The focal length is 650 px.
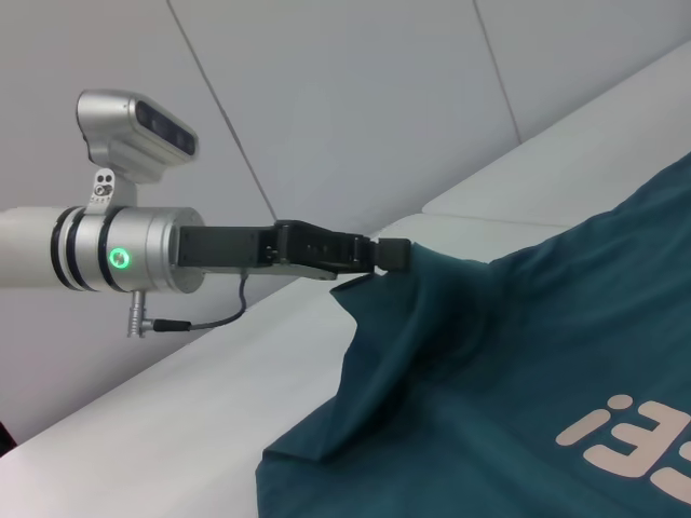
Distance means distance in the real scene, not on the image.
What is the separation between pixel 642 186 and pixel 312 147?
1.349 ft

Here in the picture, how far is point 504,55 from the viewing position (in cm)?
93.9

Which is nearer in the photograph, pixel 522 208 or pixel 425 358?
pixel 425 358

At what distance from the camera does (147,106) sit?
0.41m

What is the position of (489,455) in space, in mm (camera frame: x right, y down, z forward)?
(77, 108, 367)

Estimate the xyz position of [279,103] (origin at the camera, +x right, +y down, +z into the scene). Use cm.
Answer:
(-9.1, -20.1, 82.8)

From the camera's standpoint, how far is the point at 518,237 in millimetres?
661

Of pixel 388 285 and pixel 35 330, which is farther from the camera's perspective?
pixel 35 330

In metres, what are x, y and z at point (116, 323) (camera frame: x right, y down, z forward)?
(-0.283, 0.074, 0.793)

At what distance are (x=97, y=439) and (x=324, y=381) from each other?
10.13 inches

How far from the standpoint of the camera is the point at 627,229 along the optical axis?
55.6cm

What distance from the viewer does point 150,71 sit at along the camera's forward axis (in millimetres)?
756

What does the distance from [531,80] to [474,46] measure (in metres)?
0.11

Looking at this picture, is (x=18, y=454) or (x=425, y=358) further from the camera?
(x=18, y=454)

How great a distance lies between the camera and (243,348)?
71.1 centimetres

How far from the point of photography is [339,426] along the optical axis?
0.45 metres

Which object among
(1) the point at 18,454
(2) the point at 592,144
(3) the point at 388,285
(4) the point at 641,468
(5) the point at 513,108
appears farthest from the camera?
(5) the point at 513,108

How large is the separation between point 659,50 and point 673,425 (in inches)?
34.64

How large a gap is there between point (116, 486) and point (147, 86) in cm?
44.2

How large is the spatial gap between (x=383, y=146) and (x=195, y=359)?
0.38m

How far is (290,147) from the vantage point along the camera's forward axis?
847mm

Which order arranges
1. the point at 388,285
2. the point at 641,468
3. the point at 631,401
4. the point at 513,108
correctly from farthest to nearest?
the point at 513,108
the point at 388,285
the point at 631,401
the point at 641,468

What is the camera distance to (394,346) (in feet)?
1.50
